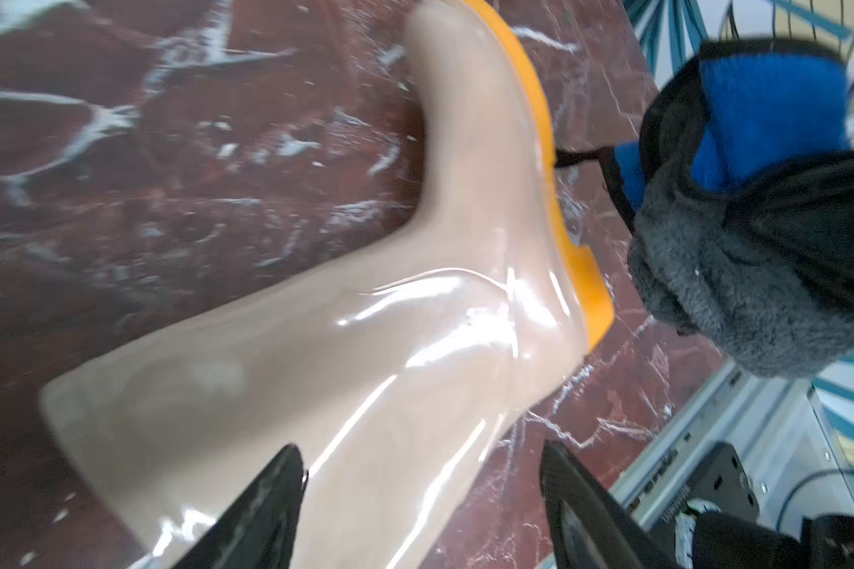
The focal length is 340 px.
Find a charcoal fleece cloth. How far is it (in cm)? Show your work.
Pixel: (761, 107)
Endpoints: (724, 53), (758, 374)
Span in pixels = √((758 − 724)² + (374 − 53)²) = 323 px
True span ≈ 12.6 cm
Distance = focal length × true span / span in pixels = 340 × 12.6 / 323 = 13.3 cm
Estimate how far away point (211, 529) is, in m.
0.07
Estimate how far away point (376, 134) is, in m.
0.25
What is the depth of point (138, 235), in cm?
17.6
